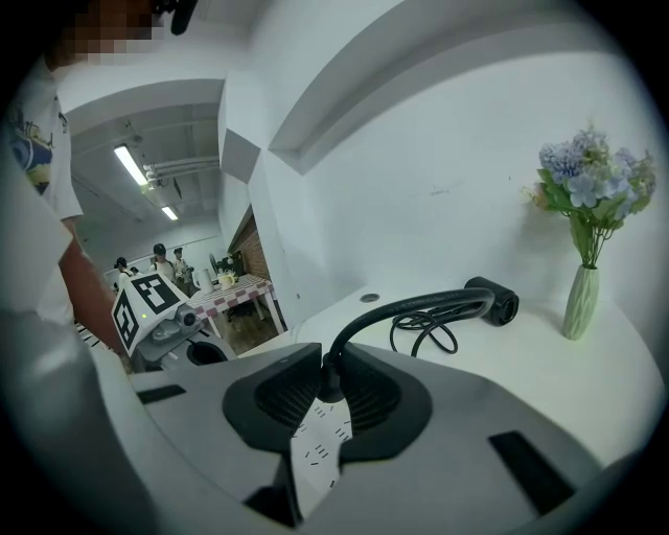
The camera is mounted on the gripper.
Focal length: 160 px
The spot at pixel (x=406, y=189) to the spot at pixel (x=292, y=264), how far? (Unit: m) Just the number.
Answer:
0.57
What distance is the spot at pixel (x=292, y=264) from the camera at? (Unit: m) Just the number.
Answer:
0.73
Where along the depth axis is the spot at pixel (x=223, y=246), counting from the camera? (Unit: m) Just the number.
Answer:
4.22
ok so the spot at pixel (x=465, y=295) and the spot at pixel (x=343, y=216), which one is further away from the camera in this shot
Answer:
spot at pixel (x=343, y=216)
